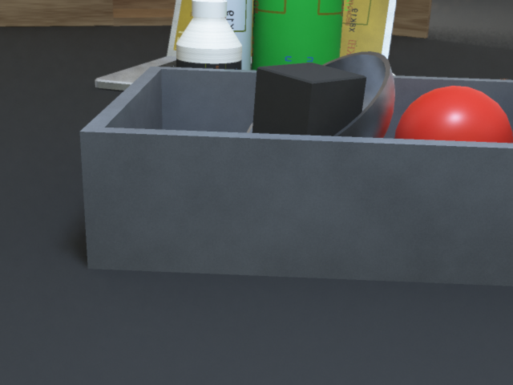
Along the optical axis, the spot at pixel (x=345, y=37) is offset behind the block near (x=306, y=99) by 55.9 centimetres.
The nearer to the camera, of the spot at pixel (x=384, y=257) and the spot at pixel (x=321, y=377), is the spot at pixel (x=321, y=377).
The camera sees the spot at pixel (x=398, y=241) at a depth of 34.0 centimetres.
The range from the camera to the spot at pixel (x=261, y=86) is 38.4 centimetres.
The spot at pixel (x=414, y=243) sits 34.0 centimetres from the camera.
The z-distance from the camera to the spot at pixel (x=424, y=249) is 34.1 centimetres.
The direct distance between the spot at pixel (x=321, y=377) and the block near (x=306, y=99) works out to 15.5 centimetres.
